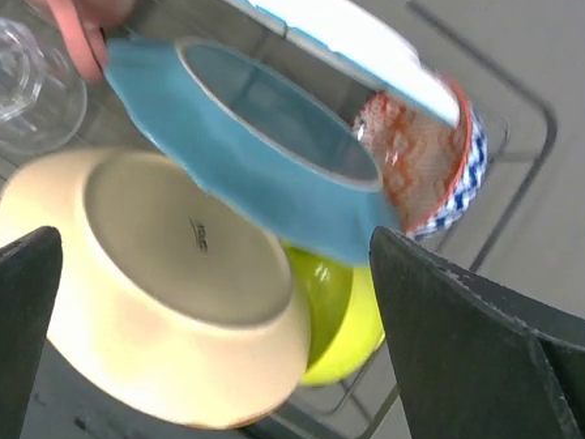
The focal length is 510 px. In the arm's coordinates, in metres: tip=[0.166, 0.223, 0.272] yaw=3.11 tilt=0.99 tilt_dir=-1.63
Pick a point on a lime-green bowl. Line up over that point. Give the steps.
Lime-green bowl: pixel (349, 333)
Spot straight below the gripper: (208, 232)
Error right in the picture ≈ 0.077 m
Error up in the picture ≈ -0.054 m
Picture right, in the arm's axes = (cos(yaw), sin(yaw)) = (cos(3.11), sin(3.11)) = (-1.000, 0.032)
Picture up, in the arm's axes = (-sin(yaw), cos(yaw)) = (-0.032, -1.000)
Move = error right * picture right + error up * picture up = 0.077 * (-1.000, 0.032) + (-0.054) * (-0.032, -1.000) = (-0.075, 0.056) m
New position = tip + move = (0.166, 0.223) + (-0.075, 0.056) = (0.091, 0.279) m
Length of the move = sqrt((-0.075)^2 + 0.056^2) = 0.094 m
Lined up already (within 0.02 m)? 0.094 >= 0.02, so no
